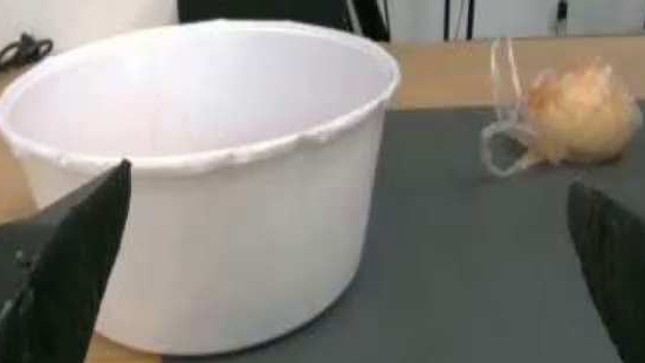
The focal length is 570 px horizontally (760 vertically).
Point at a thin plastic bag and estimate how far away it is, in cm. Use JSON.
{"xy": [578, 116], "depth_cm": 45.5}
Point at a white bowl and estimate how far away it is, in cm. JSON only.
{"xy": [246, 124], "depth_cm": 43.5}
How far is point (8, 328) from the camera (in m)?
0.077
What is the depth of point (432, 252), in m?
0.367
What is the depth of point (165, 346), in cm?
28.4
